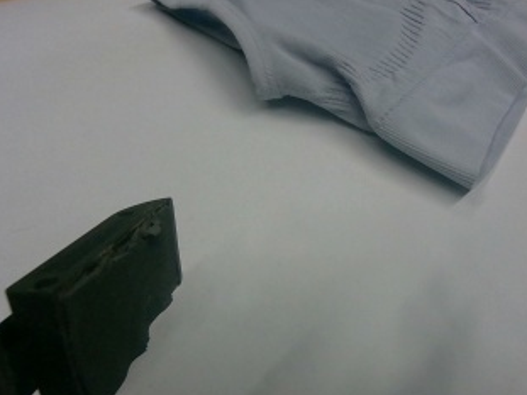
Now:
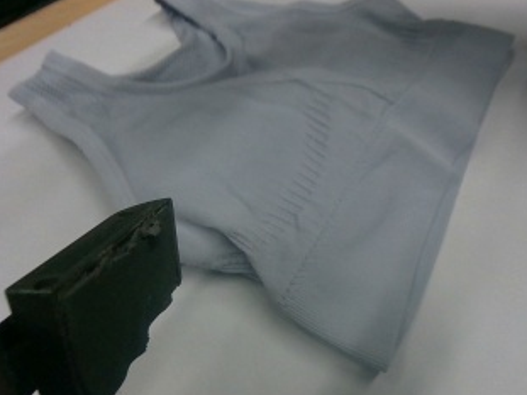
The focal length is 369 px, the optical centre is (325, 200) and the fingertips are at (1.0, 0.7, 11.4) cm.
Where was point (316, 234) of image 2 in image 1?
[411, 86]
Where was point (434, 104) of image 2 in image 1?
[512, 31]
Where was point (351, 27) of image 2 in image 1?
out of view
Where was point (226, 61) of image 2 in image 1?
out of view
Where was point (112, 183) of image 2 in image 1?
[237, 25]
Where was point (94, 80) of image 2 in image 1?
out of view
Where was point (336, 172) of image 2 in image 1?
[427, 54]
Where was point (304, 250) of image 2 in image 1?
[401, 91]
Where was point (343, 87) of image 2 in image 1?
out of view
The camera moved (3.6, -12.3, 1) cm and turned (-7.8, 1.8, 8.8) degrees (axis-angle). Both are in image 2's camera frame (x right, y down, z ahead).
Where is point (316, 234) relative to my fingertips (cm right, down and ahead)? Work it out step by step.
Same point in image 1: (411, 86)
Lens distortion: small
Corrected for the turn = (411, 86) rotated by (7.8, -1.8, -8.8) degrees = (380, 17)
Shift in y = 17 - 234 = -217 px
Pixels from centre = 17 - 200 = -183 px
Depth = (focal length * move down - pixels from centre * move ahead) / shift = (369 * (-12.3) - (-183) * 1) / (-217) = (-4538.7 - (-183)) / (-217) = -4355.7 / (-217) = 20.1 cm
Right of the camera = (x - centre x) * depth / focal length = (316 - 325) * 20.1 / 369 = -0.5 cm
Down from the camera = (y - centre y) * depth / focal length = (234 - 200) * 20.1 / 369 = 1.9 cm
From the fingertips = (right, down, depth) - fingertips = (-0.5, 1.9, 20.1) - (1.0, 0.7, 11.4) = (-1.5, 1.2, 8.7) cm
Is that point where the fingertips would close? no
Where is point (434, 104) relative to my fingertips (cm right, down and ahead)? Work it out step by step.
Same point in image 1: (512, 31)
Lens distortion: small
Corrected for the turn = (512, 31) rotated by (7.8, -1.8, -8.8) degrees = (478, -59)
Shift in y = -59 - 104 = -163 px
Pixels from centre = -59 - 200 = -259 px
Depth = (focal length * move down - pixels from centre * move ahead) / shift = (369 * (-12.3) - (-259) * 1) / (-163) = (-4538.7 - (-259)) / (-163) = -4279.7 / (-163) = 26.3 cm
Right of the camera = (x - centre x) * depth / focal length = (434 - 325) * 26.3 / 369 = 7.8 cm
Down from the camera = (y - centre y) * depth / focal length = (104 - 200) * 26.3 / 369 = -6.8 cm
From the fingertips = (right, down, depth) - fingertips = (7.8, -6.8, 26.3) - (1.0, 0.7, 11.4) = (6.8, -7.5, 14.9) cm
Is that point where the fingertips would close? no
